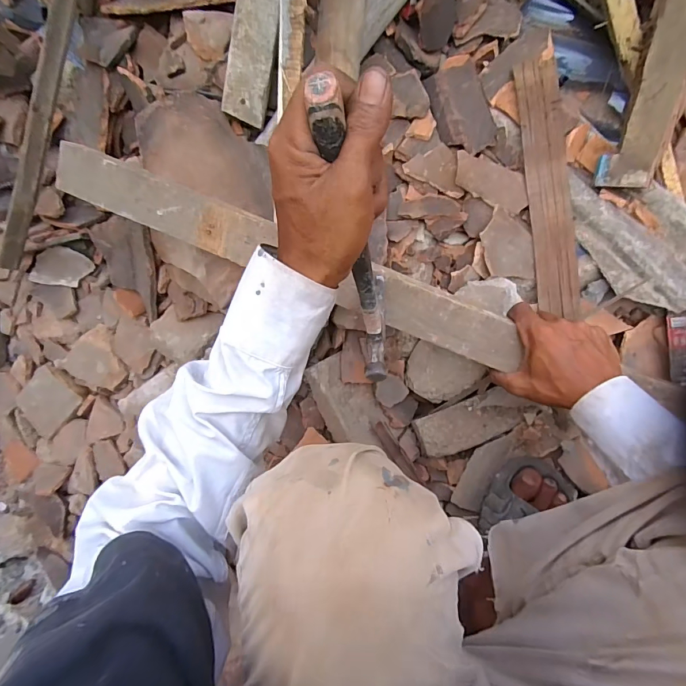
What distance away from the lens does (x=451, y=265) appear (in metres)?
0.58

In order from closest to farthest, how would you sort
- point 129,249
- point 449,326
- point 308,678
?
point 308,678 → point 449,326 → point 129,249

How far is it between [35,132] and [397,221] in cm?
55.1

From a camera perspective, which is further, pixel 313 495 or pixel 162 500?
pixel 162 500

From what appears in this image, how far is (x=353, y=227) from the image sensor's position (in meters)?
0.23

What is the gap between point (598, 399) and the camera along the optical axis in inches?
14.97

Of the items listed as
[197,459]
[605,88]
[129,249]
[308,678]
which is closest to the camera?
[308,678]

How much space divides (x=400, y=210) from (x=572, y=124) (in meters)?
0.25

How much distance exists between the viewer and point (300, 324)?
0.26 m

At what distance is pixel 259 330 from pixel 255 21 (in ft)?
1.64

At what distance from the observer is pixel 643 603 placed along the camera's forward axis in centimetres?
22.8

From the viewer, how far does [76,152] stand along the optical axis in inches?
18.53

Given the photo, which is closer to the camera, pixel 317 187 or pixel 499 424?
pixel 317 187

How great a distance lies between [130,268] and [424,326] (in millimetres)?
514

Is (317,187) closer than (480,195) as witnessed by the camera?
Yes

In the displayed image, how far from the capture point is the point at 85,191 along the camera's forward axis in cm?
48.3

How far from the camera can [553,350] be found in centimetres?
41.0

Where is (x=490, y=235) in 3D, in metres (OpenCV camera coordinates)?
(0.197, -0.144, 0.532)

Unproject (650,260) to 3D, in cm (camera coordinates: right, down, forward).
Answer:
(38.4, -10.2, 49.4)

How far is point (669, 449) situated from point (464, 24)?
60.5cm

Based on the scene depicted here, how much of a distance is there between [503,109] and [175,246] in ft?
1.69

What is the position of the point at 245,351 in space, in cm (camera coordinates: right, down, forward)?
(-6.5, 0.6, 26.5)

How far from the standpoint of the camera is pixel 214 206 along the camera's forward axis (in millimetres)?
463
